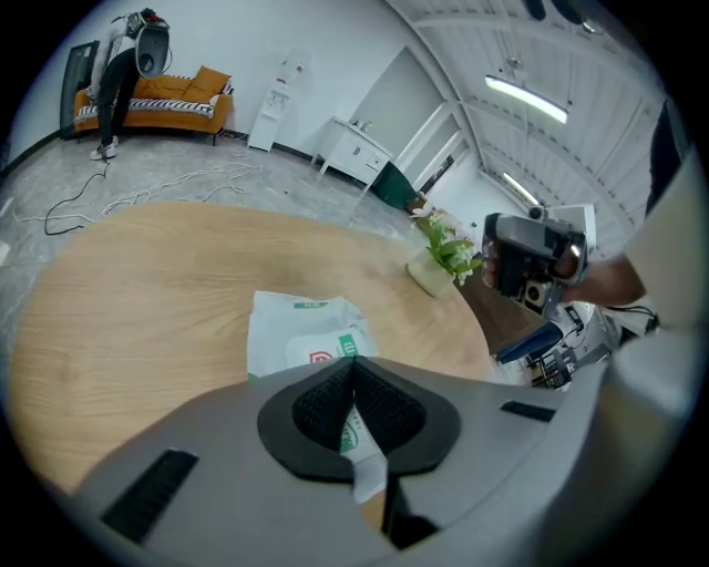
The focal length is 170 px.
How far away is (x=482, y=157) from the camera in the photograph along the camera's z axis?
3.610 metres

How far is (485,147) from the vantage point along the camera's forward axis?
3.065 metres

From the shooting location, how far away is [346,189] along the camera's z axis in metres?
2.309

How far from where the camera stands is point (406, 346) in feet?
0.827

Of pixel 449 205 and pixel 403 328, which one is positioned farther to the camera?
pixel 449 205

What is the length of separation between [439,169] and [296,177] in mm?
4270

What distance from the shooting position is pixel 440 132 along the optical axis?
9.406 feet

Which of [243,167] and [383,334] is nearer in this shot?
[383,334]

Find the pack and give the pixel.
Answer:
(294, 327)

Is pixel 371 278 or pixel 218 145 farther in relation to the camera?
pixel 218 145

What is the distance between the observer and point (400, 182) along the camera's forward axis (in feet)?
9.431

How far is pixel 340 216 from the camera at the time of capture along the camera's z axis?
159.3 cm

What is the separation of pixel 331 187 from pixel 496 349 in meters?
2.306

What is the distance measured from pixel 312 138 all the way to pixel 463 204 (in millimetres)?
4969

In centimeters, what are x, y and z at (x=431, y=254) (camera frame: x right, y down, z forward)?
(19.8, -6.1, 39.3)

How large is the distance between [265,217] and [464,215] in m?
6.150

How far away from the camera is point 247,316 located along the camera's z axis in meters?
0.155

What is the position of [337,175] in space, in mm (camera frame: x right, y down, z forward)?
(-261, -1784, 2616)
